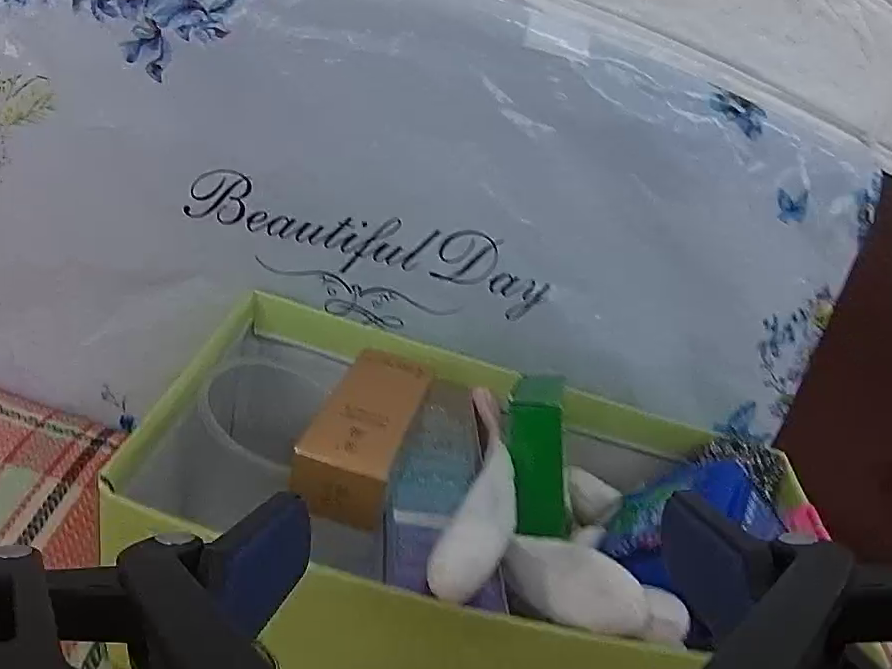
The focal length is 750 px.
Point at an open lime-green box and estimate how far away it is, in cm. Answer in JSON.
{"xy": [396, 636], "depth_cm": 20.5}
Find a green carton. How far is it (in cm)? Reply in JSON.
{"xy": [538, 456], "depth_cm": 26.2}
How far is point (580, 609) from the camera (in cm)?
20.7
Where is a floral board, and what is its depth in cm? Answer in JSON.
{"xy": [396, 146], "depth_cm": 31.9}
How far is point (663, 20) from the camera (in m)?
0.33
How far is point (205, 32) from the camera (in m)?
0.29
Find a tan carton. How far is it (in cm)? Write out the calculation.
Position in the image: (361, 446)
Endpoints: (312, 419), (398, 451)
Span in pixels = √((398 - 312)² + (451 - 419)²) = 92 px
Physical span ≈ 3.1 cm
Distance from the camera = focal length × physical span / span in pixels = 750 × 3.1 / 92 = 25.3 cm
